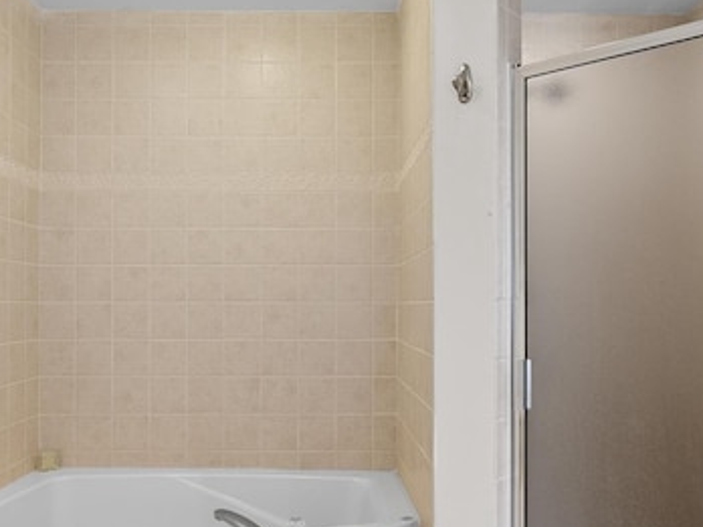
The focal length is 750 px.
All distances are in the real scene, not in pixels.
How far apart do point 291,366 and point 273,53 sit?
126 cm

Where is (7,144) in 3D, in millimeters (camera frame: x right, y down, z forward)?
(-1236, -425, 2719)

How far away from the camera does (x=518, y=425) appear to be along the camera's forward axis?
6.23 ft

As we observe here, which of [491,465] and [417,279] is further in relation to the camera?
[417,279]

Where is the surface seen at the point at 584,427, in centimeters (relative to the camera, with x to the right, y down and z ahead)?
(56, 40, 179)

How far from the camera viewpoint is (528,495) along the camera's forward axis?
6.17 feet

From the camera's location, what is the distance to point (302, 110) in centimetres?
305

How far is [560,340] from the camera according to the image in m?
1.84

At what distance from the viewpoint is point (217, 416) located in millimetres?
2975

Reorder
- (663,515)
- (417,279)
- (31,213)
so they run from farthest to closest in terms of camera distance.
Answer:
(31,213) → (417,279) → (663,515)

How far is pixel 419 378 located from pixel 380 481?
697 mm

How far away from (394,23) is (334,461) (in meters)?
1.78

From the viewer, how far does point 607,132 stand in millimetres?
1773

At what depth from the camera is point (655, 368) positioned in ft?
5.54

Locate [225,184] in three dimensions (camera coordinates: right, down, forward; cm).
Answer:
(-51, -31, 302)

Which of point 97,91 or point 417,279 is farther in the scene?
point 97,91

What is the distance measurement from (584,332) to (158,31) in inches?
84.0

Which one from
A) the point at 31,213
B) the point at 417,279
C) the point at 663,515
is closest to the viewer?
the point at 663,515

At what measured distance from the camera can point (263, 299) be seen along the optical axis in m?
3.01

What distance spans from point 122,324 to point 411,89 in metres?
1.45

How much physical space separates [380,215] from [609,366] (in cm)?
143

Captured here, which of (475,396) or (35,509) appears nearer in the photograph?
(475,396)

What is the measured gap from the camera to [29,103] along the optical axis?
9.58 ft
